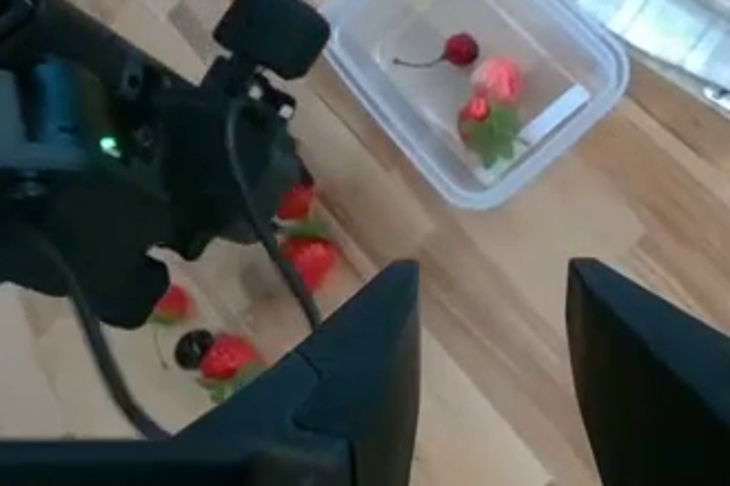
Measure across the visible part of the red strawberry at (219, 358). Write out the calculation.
Real size ≈ 3.1 cm
Edge pixels: (200, 368), (250, 344)
Apparent size = √((250 − 200)² + (368 − 344)²) = 55 px
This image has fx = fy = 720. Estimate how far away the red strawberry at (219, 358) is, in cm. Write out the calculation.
Depth = focal length × real size / apparent size = 720 × 3.1 / 55 = 40.6 cm
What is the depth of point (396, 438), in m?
0.080
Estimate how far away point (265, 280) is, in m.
0.457
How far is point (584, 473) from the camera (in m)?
0.367
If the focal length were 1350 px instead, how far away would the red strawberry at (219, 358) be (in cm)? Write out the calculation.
Depth = focal length × real size / apparent size = 1350 × 3.1 / 55 = 76.1 cm
